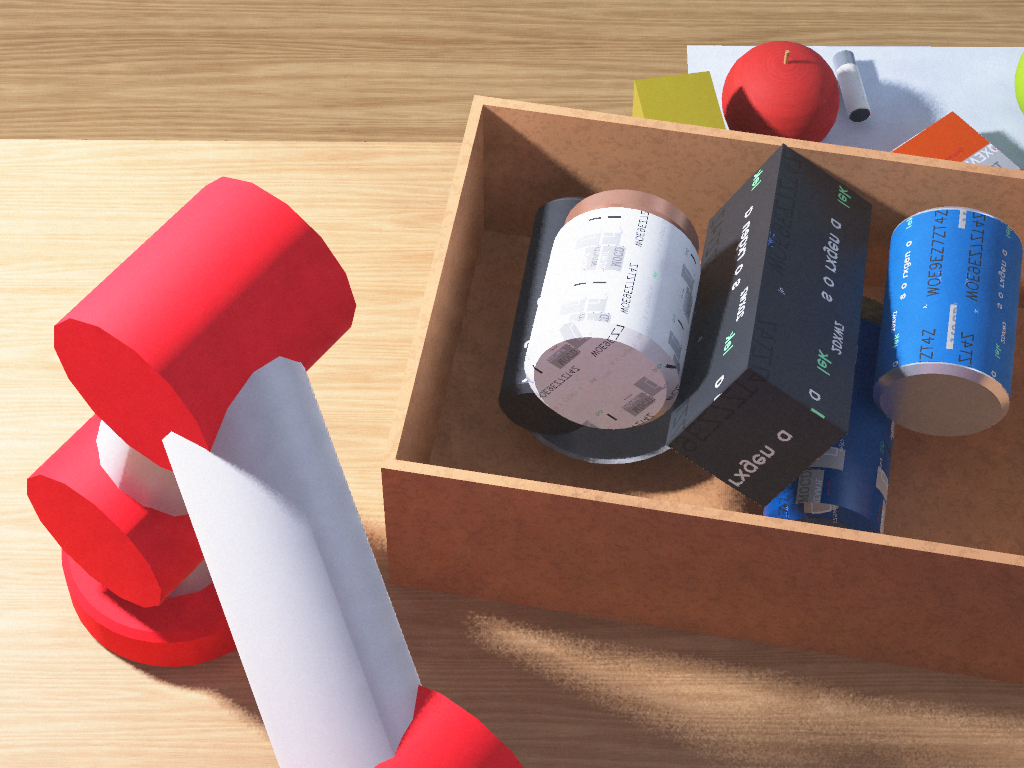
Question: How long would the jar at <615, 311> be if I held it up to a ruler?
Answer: 0.4 ft

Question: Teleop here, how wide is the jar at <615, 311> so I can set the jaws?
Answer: 0.3 ft

